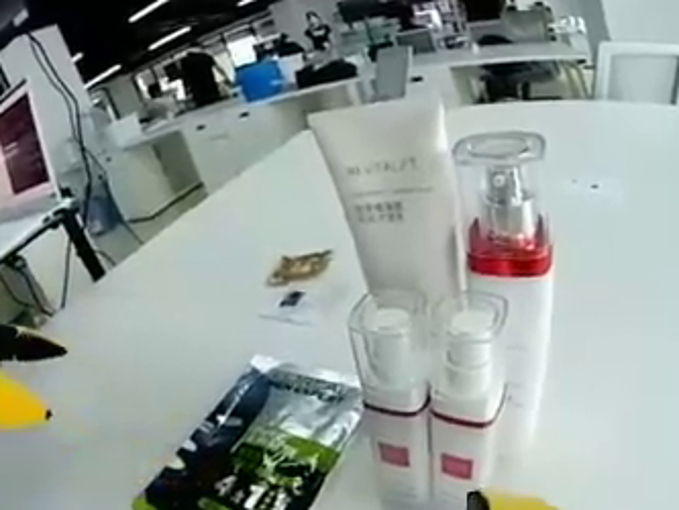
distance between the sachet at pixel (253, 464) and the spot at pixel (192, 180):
382.4 cm
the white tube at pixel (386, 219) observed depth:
19.3 cm
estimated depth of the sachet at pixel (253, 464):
24.4 cm
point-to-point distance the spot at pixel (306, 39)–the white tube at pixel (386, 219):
602.8 cm
